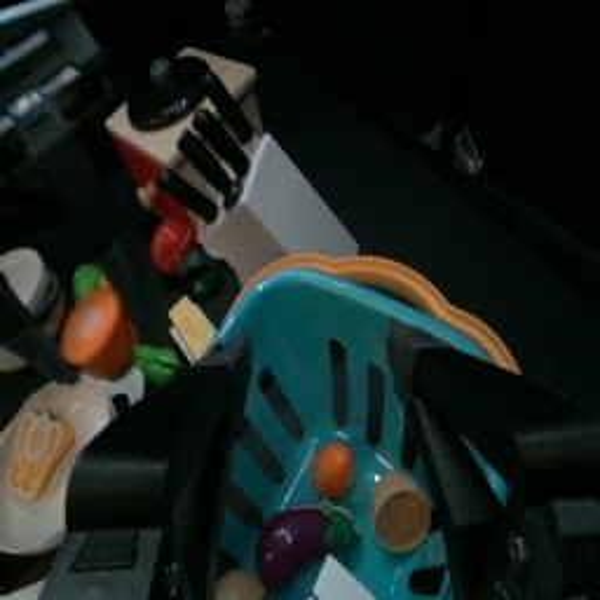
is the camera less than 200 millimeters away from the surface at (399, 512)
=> No
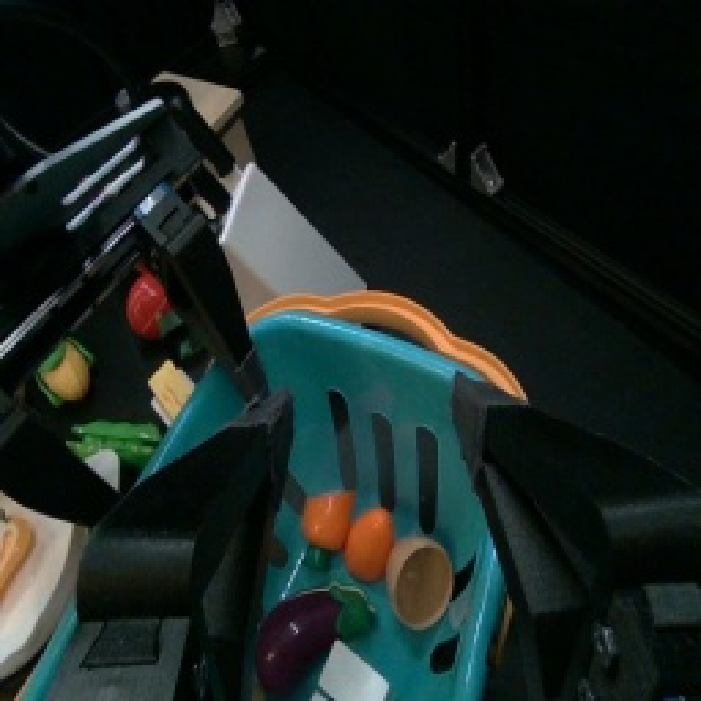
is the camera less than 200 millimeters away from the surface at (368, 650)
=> No
